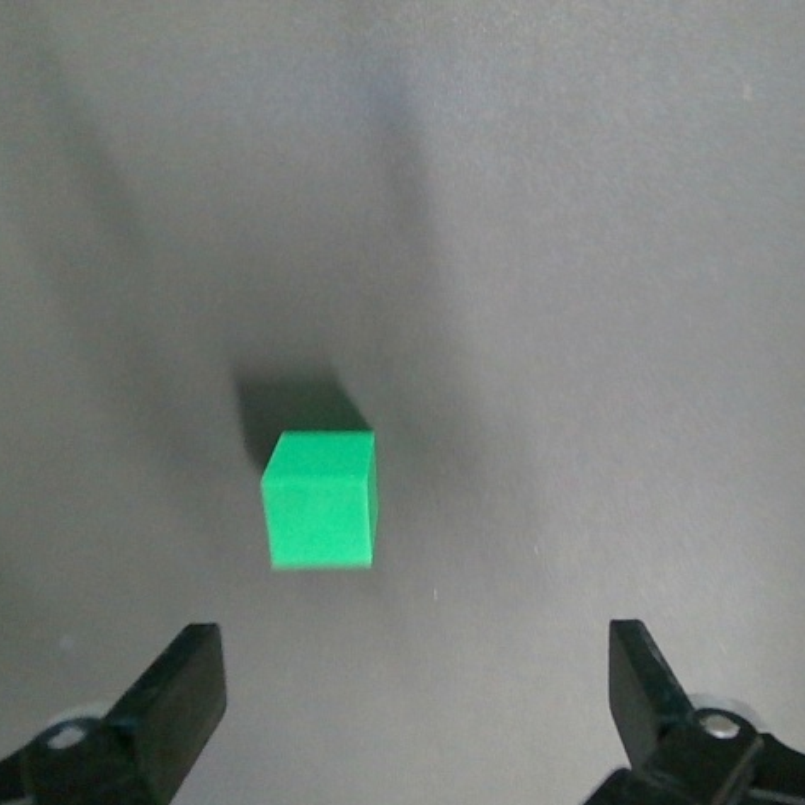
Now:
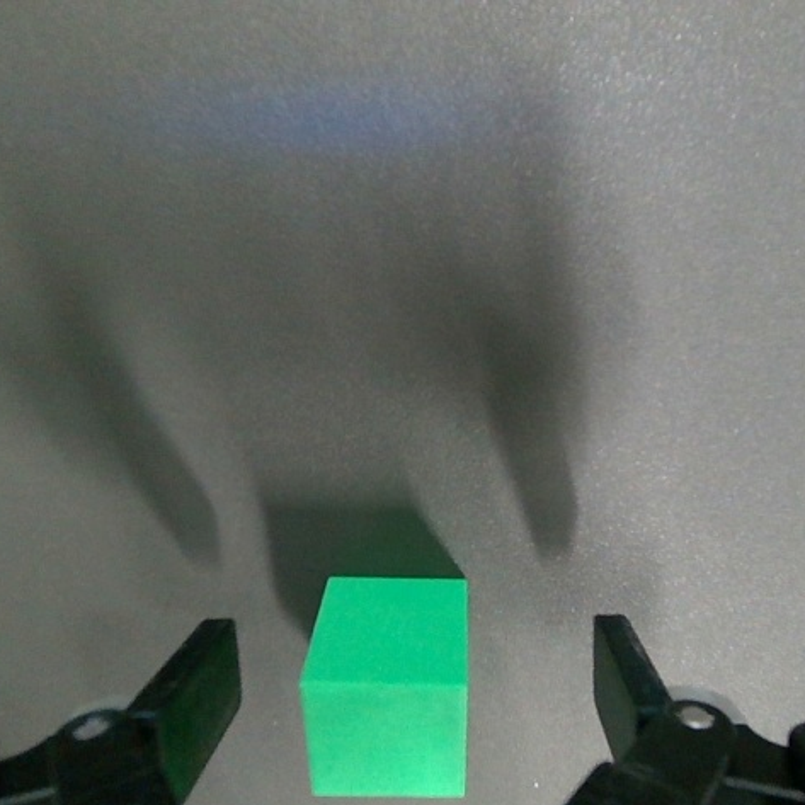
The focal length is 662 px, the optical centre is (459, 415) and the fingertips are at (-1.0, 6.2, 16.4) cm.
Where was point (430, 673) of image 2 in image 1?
[346, 473]
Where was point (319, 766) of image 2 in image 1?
[275, 542]
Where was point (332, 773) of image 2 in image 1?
[285, 548]
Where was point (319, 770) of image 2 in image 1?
[275, 545]
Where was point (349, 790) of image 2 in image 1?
[296, 560]
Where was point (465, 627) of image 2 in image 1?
[372, 456]
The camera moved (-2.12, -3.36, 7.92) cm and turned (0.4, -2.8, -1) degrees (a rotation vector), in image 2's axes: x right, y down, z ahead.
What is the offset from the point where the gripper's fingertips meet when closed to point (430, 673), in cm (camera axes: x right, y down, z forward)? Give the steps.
Match in image 1: (346, 473)
Lens distortion: small
Without the rotation = (346, 473) rotated by (-0.4, 2.8, 1) degrees = (378, 476)
Parallax in y = 476 - 673 = -197 px
Pixels from centre = 476 - 415 = 61 px
Depth = (focal length × move down - pixels from centre × move ahead) / parallax = (662 × (-3.36) - 61 × 7.92) / (-197) = (-2224.32 - 483.12) / (-197) = -2707.44 / (-197) = 13.7 cm
Right of the camera = (x - centre x) × depth / focal length = (430 - 459) × 13.7 / 662 = -0.6 cm
Down from the camera = (y - centre y) × depth / focal length = (673 - 415) × 13.7 / 662 = 5.3 cm
From the fingertips = (right, down, depth) - fingertips = (-0.6, 5.3, 13.7) - (-1.0, 6.2, 16.4) = (0.4, -0.9, -2.7) cm
Would closing now pinch that exact spot? maybe
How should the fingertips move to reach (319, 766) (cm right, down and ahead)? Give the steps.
Match in image 1: (275, 542)
Lens distortion: small
Without the rotation = (275, 542) rotated by (-0.4, 2.8, 1) degrees = (307, 542)
Parallax in y = 542 - 766 = -224 px
Pixels from centre = 542 - 415 = 127 px
Depth = (focal length × move down - pixels from centre × move ahead) / parallax = (662 × (-3.36) - 127 × 7.92) / (-224) = (-2224.32 - 1005.84) / (-224) = -3230.16 / (-224) = 14.4 cm
Right of the camera = (x - centre x) × depth / focal length = (319 - 459) × 14.4 / 662 = -3.0 cm
Down from the camera = (y - centre y) × depth / focal length = (766 - 415) × 14.4 / 662 = 7.6 cm
From the fingertips = (right, down, depth) - fingertips = (-3.0, 7.6, 14.4) - (-1.0, 6.2, 16.4) = (-2.0, 1.4, -2.0) cm
Would closing now pinch that exact spot? maybe
